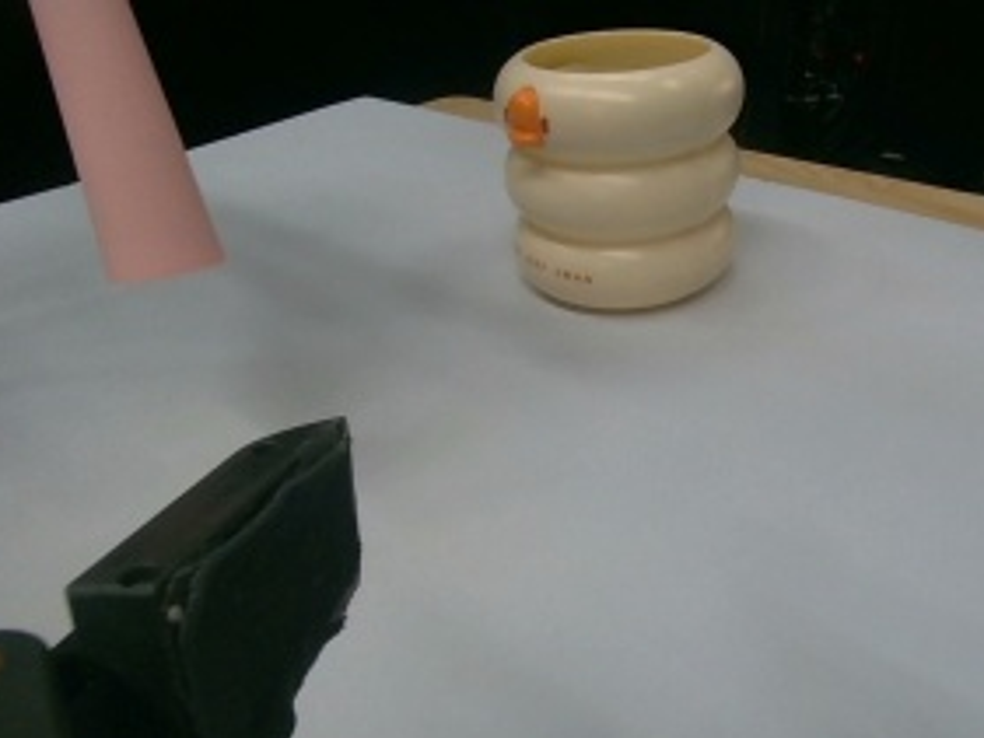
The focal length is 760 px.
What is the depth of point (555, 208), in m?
0.31
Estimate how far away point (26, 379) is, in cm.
31.9
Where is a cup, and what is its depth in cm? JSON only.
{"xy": [618, 99], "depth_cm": 27.6}
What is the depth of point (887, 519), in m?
0.23
